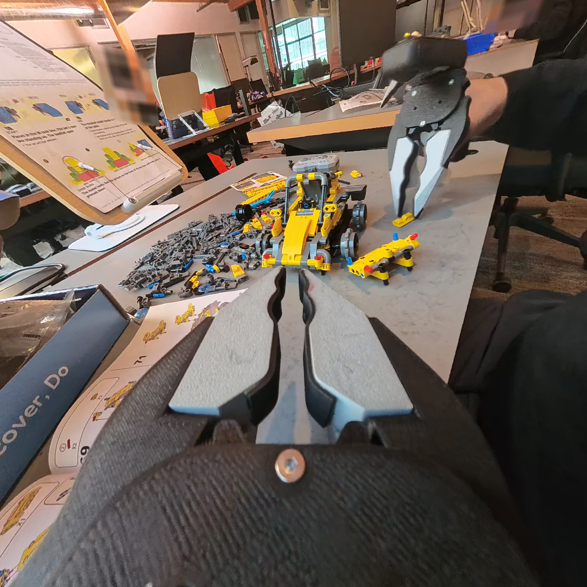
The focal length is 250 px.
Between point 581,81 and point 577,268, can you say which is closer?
point 581,81

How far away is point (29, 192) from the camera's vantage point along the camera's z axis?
1.311m

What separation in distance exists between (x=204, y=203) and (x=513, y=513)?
0.678 m

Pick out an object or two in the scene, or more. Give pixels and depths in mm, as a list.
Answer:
- tilted document stand (79, 133): 449 mm
- open instruction booklet (152, 343): 261 mm
- small yellow sub-assembly (384, 257): 261 mm
- dark blue box (63, 365): 218 mm

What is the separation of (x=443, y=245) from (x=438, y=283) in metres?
0.071

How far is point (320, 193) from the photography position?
1.042 feet

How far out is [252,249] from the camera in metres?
0.365

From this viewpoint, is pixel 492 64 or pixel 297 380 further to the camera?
pixel 492 64

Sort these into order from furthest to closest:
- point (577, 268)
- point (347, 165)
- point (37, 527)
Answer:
point (577, 268) > point (347, 165) > point (37, 527)

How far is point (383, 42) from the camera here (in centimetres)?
121.7

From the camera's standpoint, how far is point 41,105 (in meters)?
0.420

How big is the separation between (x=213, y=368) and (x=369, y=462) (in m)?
0.048

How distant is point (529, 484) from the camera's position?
15.3 centimetres

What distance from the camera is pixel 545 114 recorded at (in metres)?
0.303

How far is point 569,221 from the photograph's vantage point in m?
1.302

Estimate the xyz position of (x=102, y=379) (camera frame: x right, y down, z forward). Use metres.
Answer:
(-0.174, 0.078, 0.224)

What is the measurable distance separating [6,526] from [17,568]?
0.096 feet

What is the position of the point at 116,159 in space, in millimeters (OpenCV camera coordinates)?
(-349, -265, 488)
